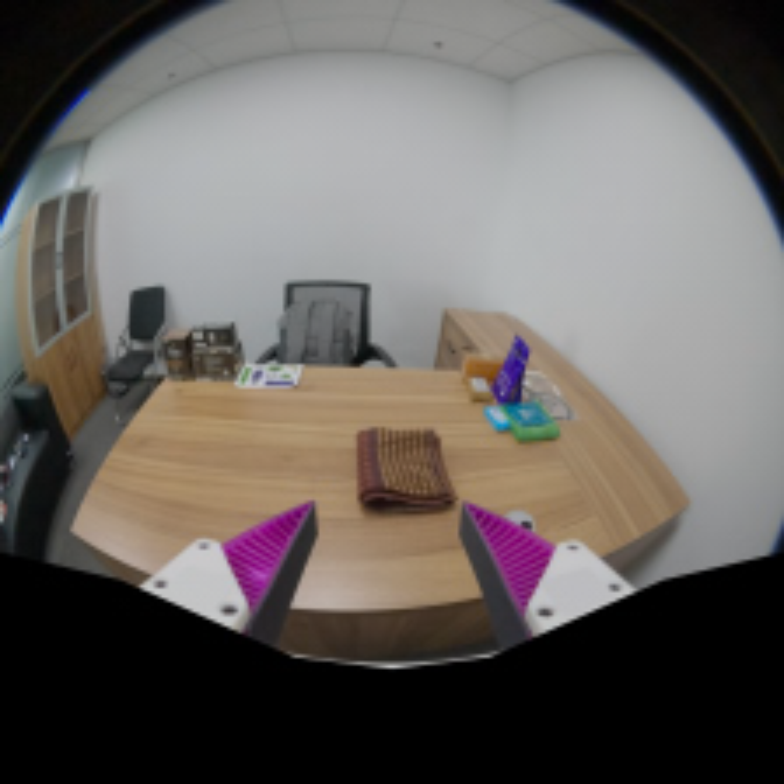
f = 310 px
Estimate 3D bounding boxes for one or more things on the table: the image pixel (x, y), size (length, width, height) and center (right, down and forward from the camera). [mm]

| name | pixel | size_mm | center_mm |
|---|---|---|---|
| brown folded cloth | [397, 470] | [172, 171, 55] | [23, 148, 576] |

